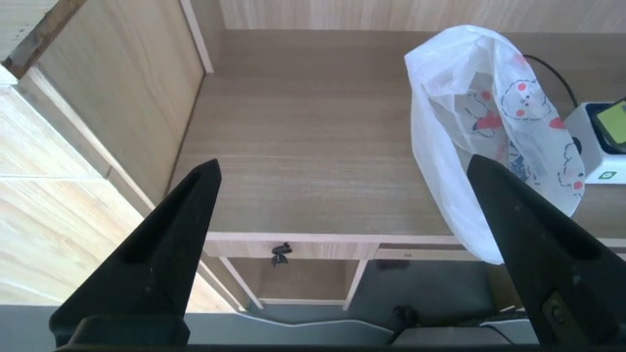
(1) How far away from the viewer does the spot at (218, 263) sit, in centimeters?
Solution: approximately 72 centimeters
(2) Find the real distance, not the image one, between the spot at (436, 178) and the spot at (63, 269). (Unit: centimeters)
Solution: approximately 72 centimeters
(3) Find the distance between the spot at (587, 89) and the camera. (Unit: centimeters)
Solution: approximately 61 centimeters
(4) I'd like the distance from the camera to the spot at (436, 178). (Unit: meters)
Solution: approximately 0.42 meters
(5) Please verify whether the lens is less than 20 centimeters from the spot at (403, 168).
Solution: no
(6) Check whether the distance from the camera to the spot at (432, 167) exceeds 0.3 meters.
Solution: yes
